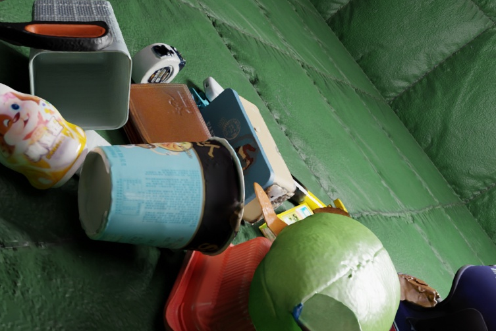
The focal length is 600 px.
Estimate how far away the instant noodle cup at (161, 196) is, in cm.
53.3
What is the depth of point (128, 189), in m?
0.591
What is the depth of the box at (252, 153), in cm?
79.4
